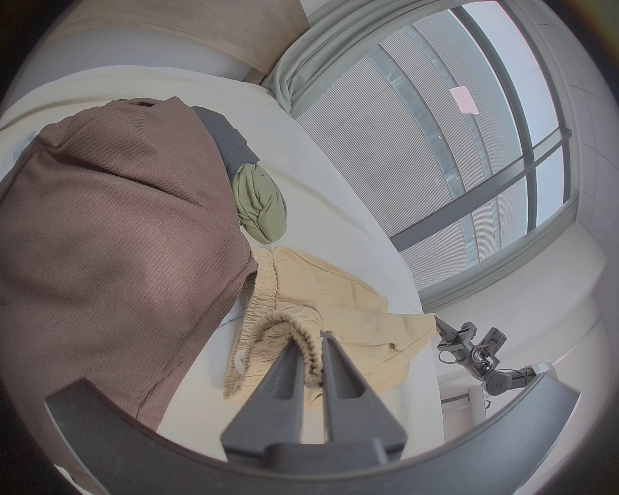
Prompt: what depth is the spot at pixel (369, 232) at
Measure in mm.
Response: The camera is 770 millimetres from the spot at pixel (369, 232).

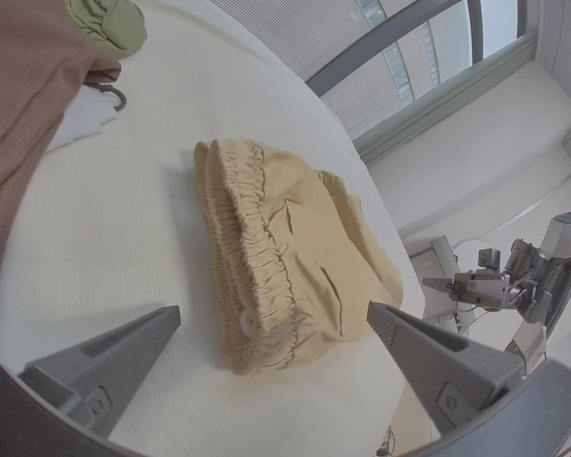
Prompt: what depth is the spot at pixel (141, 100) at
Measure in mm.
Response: The camera is 125 millimetres from the spot at pixel (141, 100).

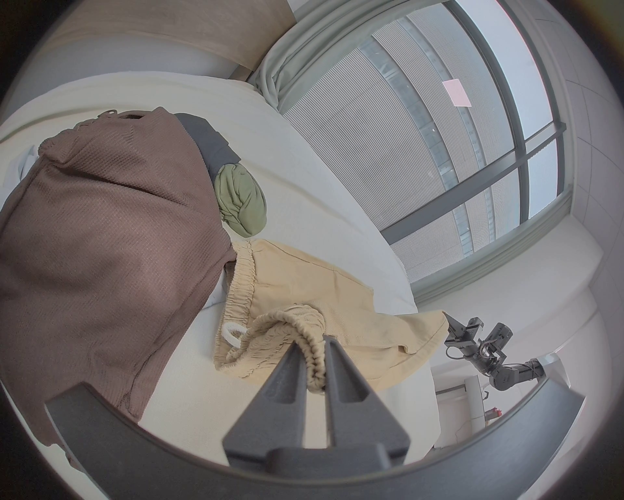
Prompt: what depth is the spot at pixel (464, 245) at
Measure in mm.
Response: The camera is 1380 millimetres from the spot at pixel (464, 245).

